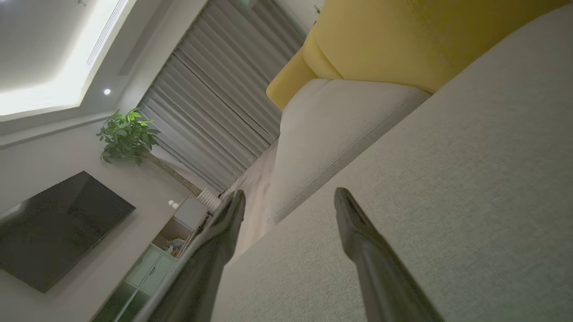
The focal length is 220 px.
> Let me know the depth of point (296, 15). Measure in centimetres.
The z-distance from the camera to point (296, 15) is 270.2cm.
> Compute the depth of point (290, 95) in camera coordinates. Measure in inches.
Point (290, 95) lies at roughly 107.9in from the camera.
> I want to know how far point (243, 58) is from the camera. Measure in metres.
Point (243, 58) appears at a camera distance of 3.363m.
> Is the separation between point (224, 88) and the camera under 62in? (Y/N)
N
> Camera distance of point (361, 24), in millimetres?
From the viewpoint of this photo, point (361, 24) is 611mm away.
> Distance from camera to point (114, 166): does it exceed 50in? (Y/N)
Y
